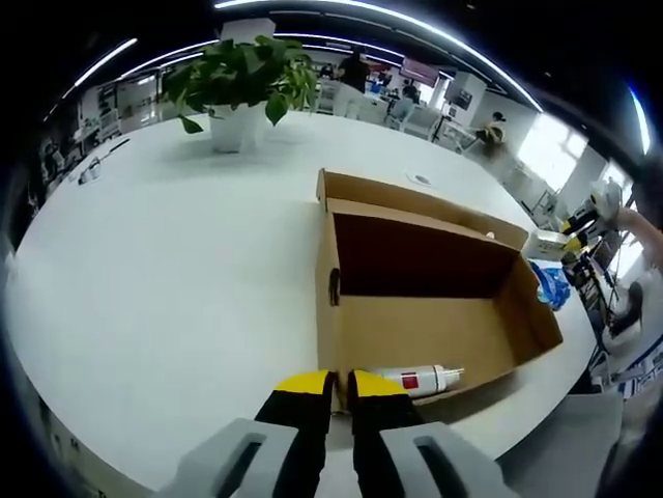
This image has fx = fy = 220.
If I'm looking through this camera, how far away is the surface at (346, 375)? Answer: Approx. 10.6 cm.
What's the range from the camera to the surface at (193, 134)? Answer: Approx. 48.2 cm.
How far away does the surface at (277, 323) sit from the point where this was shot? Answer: Approx. 20.6 cm.
